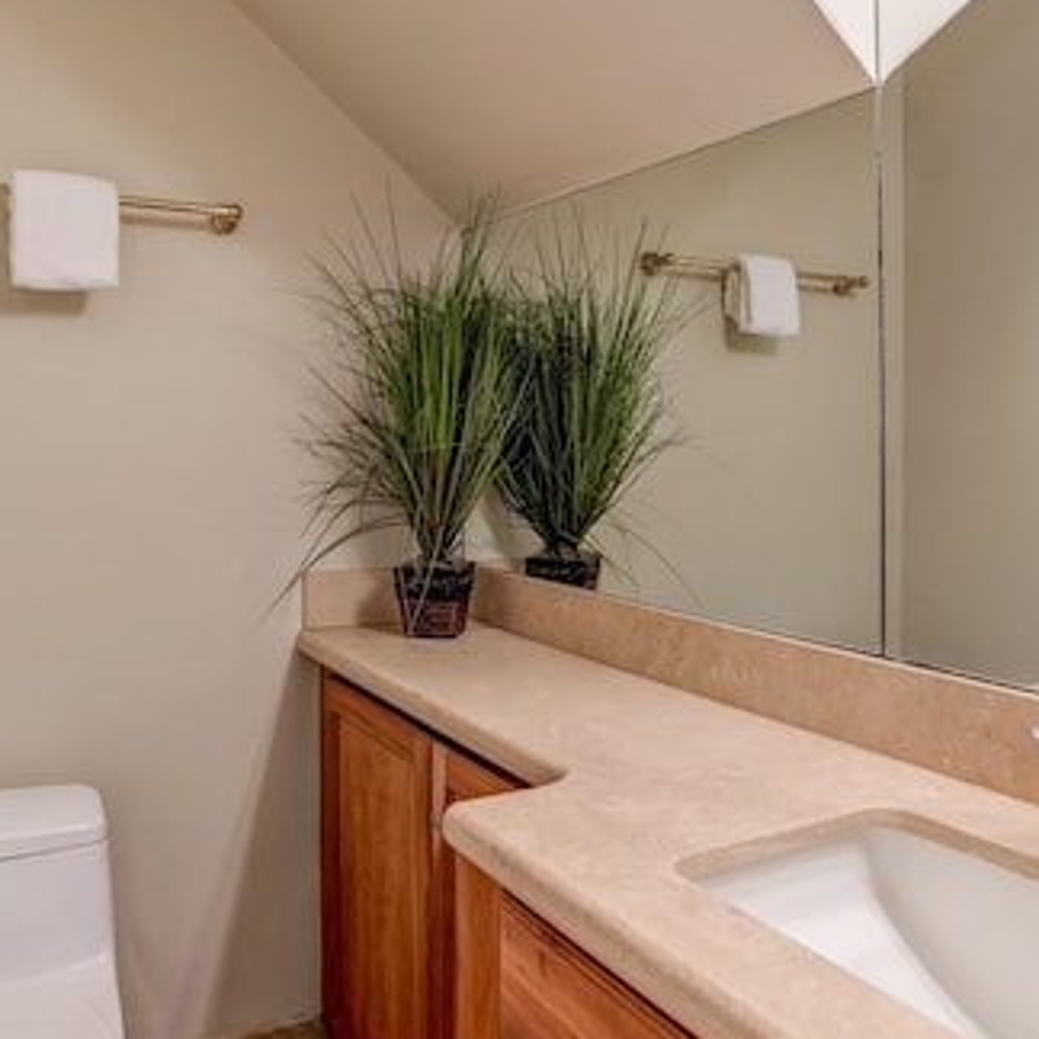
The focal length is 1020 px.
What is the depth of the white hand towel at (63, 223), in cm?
172.9
